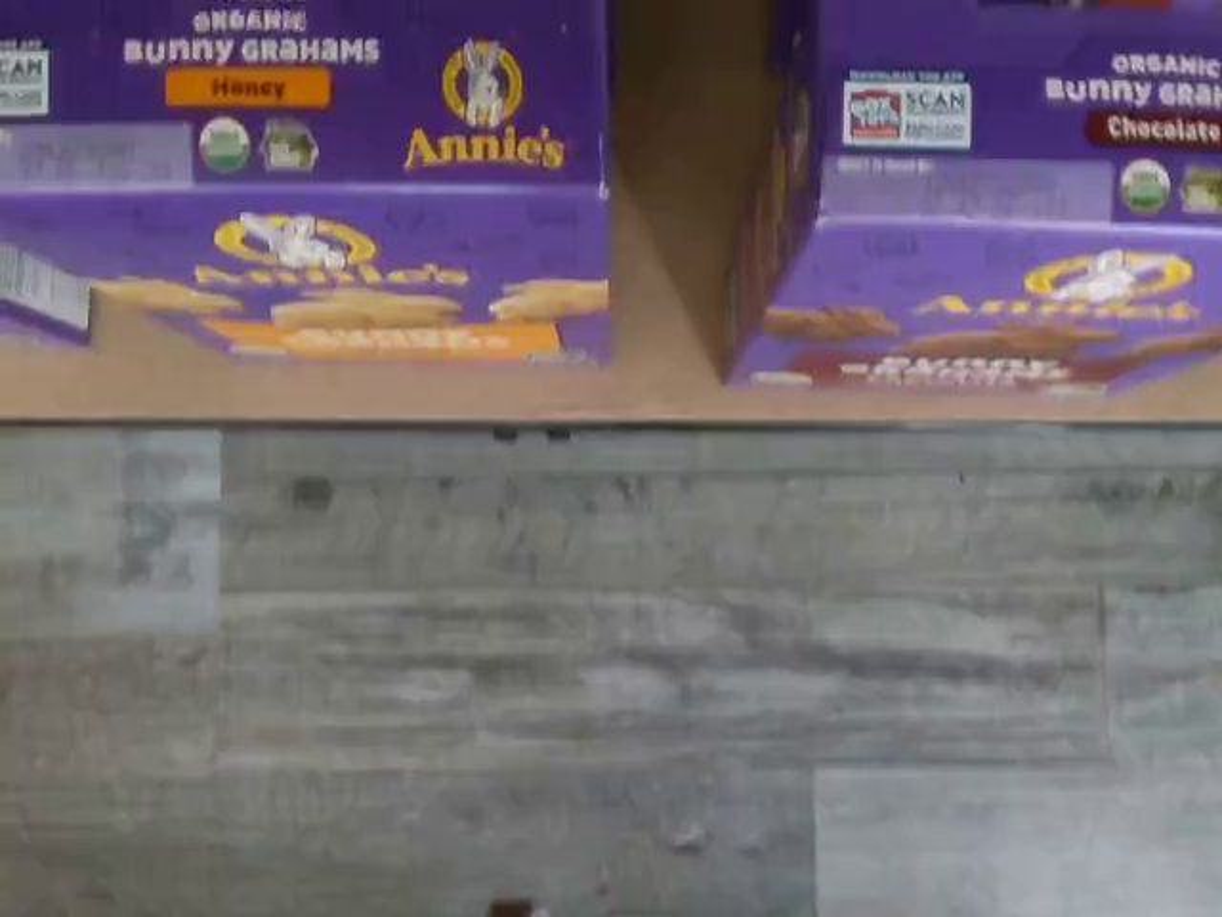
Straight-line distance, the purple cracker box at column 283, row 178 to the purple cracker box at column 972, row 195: 5 inches.
